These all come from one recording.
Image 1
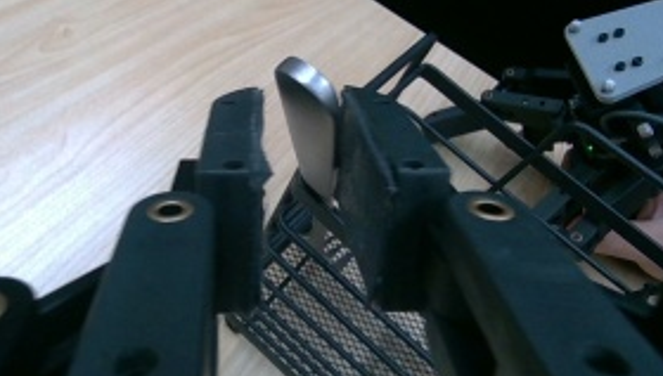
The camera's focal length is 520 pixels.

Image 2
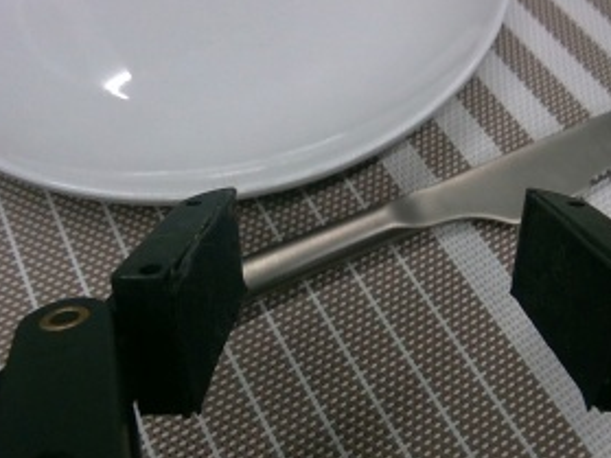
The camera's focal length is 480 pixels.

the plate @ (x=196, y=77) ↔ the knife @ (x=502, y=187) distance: 11.1 cm
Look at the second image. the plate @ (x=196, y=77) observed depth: 17.2 cm
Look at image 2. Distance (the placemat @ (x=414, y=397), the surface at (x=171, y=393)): 7.0 cm
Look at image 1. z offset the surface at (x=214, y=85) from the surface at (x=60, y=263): 9.7 cm
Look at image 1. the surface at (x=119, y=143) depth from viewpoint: 27.5 cm
